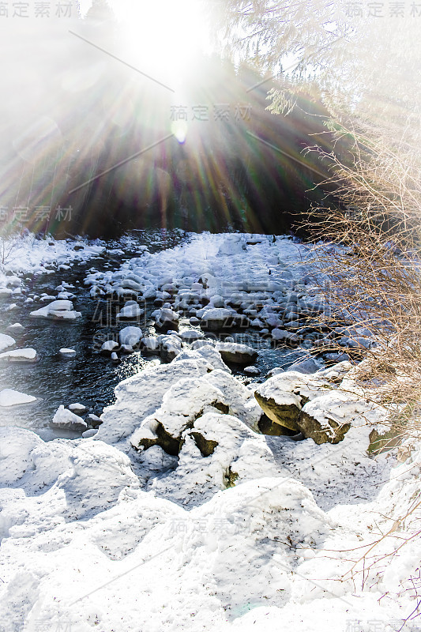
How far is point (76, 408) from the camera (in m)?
4.05
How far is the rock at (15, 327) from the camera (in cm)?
588.9
